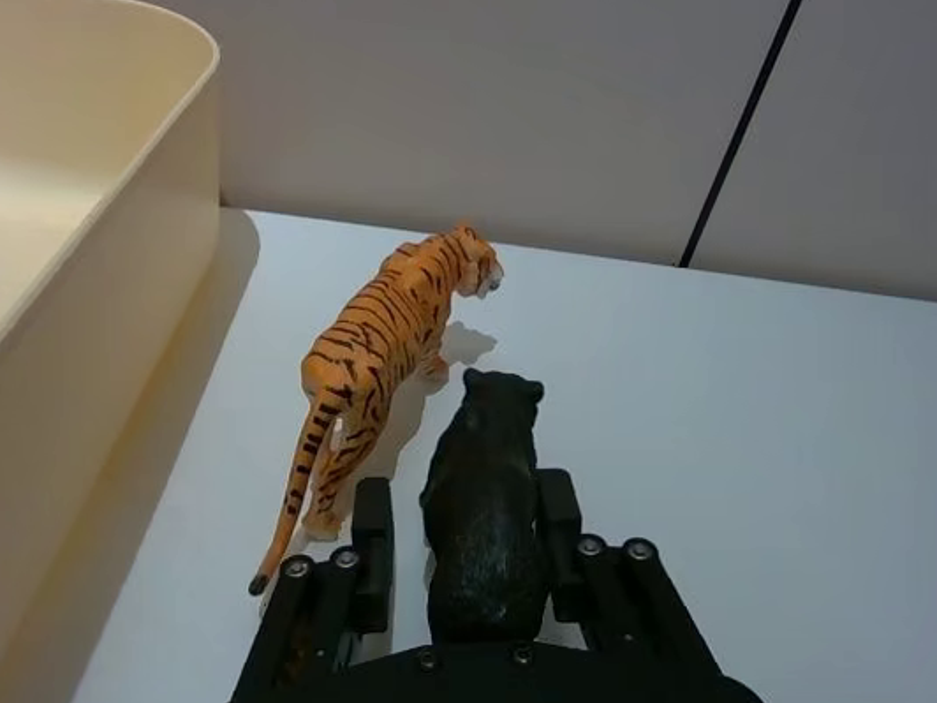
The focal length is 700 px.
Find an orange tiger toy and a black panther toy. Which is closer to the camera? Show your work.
Orange tiger toy: at (370, 342), depth ≈ 17.6 cm
Black panther toy: at (483, 487), depth ≈ 15.5 cm
Depths: 15.5 < 17.6
Closer to the camera: black panther toy
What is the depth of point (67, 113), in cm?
25.8
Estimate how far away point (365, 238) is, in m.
0.297
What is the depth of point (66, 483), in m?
0.161
